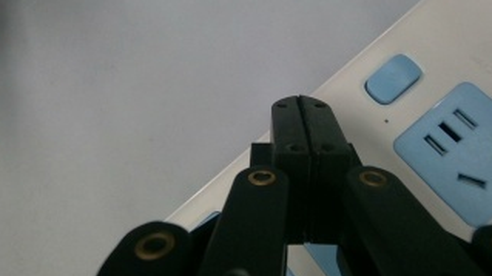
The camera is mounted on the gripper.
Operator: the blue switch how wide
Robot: 1.2cm
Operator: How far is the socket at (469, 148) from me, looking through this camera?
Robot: 10.4cm
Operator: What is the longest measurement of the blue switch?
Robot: 1.8cm
